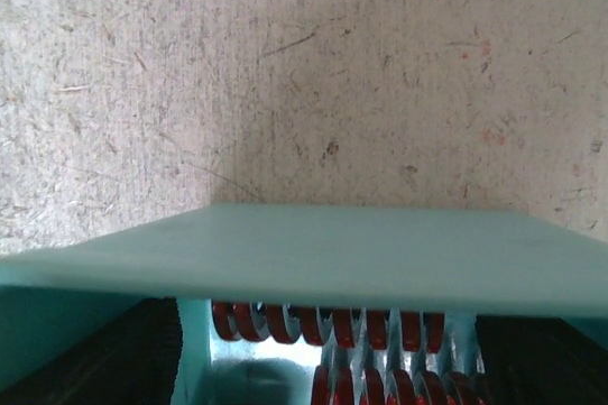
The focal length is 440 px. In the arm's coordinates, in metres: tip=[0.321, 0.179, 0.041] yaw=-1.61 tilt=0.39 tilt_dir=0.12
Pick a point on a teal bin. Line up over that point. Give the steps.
Teal bin: at (461, 264)
Where the gripper would land: (323, 302)
Offset right in the picture: about 0.022 m
Offset up in the picture: about 0.021 m
Picture right, in the arm's axes = (cos(yaw), sin(yaw)) = (cos(-1.61), sin(-1.61)) = (-0.039, -0.999)
Picture up, in the arm's axes = (-sin(yaw), cos(yaw)) = (0.999, -0.039)
Move = offset right * picture right + offset up * picture up = 0.022 * (-0.039, -0.999) + 0.021 * (0.999, -0.039) = (0.020, -0.023) m
Target = tip + move = (0.321, 0.179) + (0.020, -0.023) = (0.341, 0.156) m
Distance to move = sqrt(0.020^2 + (-0.023)^2) = 0.030 m
Lined up already (within 0.02 m)? 0.030 >= 0.02, so no
